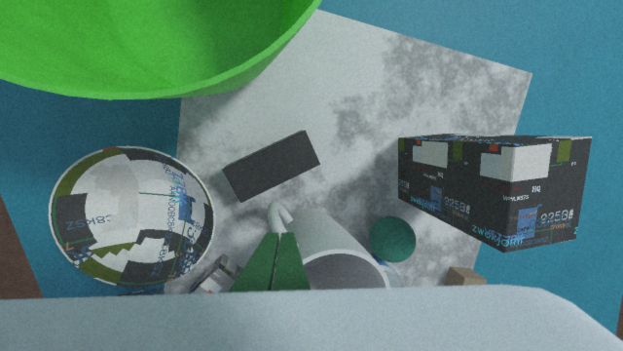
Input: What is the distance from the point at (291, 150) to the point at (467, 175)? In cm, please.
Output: ~16 cm
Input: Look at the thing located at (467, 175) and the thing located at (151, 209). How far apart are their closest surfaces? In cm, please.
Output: ~22 cm
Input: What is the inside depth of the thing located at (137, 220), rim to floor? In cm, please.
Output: ~5 cm
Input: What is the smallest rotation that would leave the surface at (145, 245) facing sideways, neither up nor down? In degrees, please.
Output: ~44°
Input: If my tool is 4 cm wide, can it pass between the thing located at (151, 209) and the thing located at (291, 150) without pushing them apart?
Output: no
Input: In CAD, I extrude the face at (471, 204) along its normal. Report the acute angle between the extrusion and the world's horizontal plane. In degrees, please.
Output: ~0°
